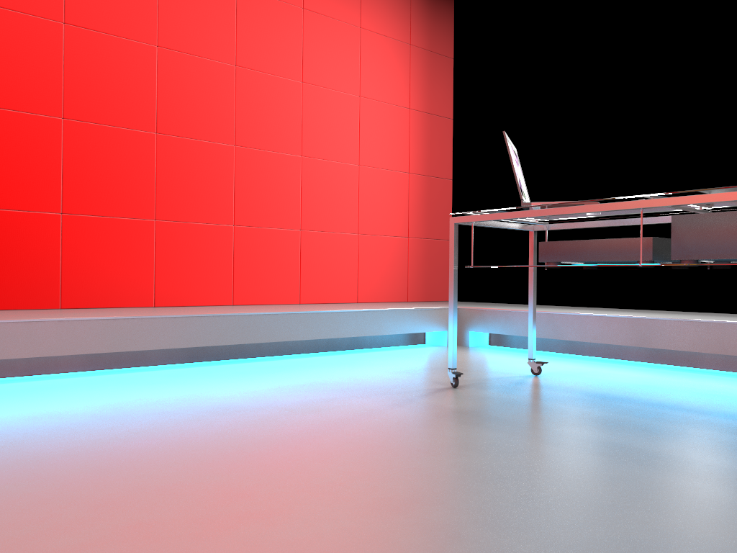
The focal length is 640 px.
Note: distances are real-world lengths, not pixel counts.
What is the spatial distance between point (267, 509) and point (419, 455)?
0.48m

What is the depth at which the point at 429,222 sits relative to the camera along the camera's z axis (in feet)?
16.7

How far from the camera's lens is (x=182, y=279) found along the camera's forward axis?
3.77m

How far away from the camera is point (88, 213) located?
3430 millimetres

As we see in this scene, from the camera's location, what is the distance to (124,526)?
109 centimetres

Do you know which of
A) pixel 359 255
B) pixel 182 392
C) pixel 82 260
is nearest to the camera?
pixel 182 392

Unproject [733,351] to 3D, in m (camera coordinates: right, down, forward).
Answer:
(1.64, 0.33, 2.87)

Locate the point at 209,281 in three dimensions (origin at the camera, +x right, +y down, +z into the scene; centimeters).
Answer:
(-97, 3, 389)

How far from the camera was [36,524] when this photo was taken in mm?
1091

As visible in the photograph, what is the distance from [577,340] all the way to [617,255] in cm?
141

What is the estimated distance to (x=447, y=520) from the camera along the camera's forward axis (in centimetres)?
113

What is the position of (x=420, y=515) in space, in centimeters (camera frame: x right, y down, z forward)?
(9, 43, 115)

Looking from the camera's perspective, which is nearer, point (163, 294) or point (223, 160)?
point (163, 294)

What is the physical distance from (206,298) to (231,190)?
0.69 metres

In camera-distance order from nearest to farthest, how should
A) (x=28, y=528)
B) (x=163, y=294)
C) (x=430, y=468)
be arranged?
(x=28, y=528)
(x=430, y=468)
(x=163, y=294)

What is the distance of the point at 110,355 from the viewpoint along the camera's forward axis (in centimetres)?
292

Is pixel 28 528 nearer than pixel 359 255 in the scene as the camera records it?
Yes

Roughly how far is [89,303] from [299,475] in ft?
8.13

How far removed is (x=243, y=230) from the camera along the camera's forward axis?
4030 millimetres

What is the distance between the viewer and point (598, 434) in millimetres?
1776

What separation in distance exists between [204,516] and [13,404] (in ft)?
4.29

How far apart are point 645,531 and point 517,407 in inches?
41.2

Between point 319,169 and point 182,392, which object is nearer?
point 182,392
